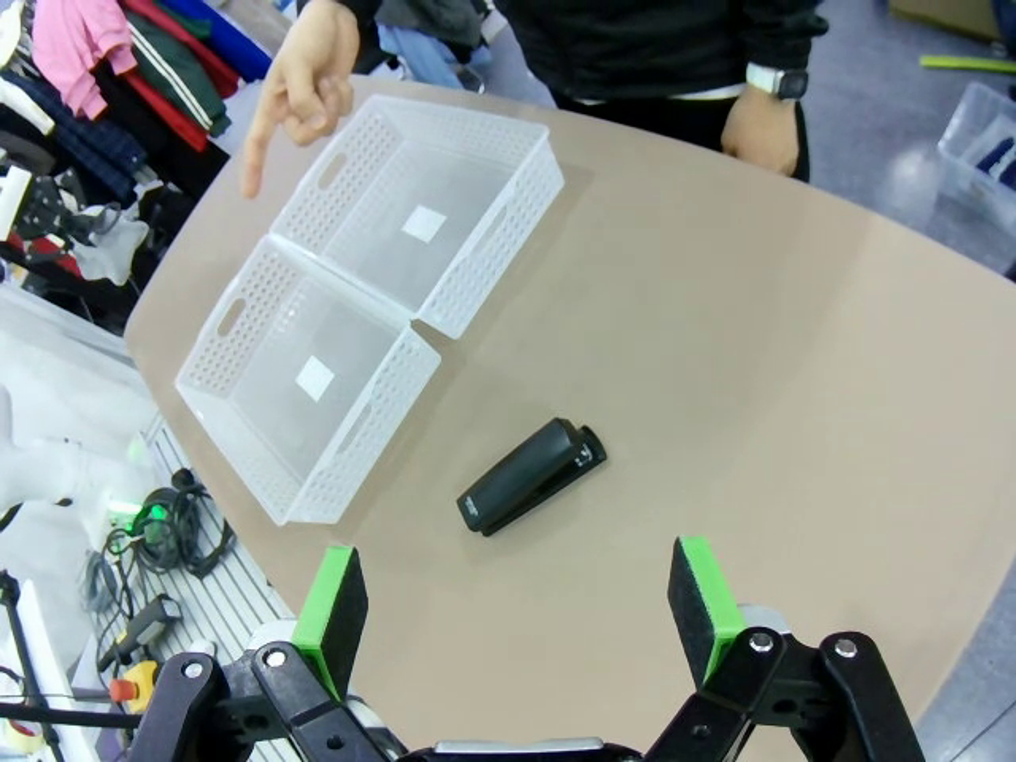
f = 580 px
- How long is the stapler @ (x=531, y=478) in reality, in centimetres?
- Somewhere around 11.9 cm.
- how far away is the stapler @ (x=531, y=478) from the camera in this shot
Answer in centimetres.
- The camera is 42.2 cm from the stapler @ (x=531, y=478).
